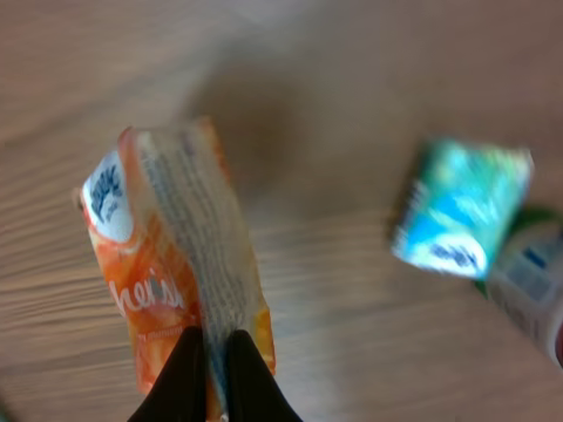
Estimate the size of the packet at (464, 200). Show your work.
Real size ≈ 7.4 cm
Endpoints: (438, 270), (485, 145)
Size in the image = √((485 - 438)² + (270 - 145)²) = 134 px
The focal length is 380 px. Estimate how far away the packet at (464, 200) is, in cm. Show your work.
Distance from the camera = focal length × real size / size in the image = 380 × 7.4 / 134 = 21.0 cm
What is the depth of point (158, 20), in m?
0.21
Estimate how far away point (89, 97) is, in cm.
22.7
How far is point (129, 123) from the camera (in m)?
0.23
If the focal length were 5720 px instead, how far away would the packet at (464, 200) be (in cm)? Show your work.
Distance from the camera = focal length × real size / size in the image = 5720 × 7.4 / 134 = 315.9 cm
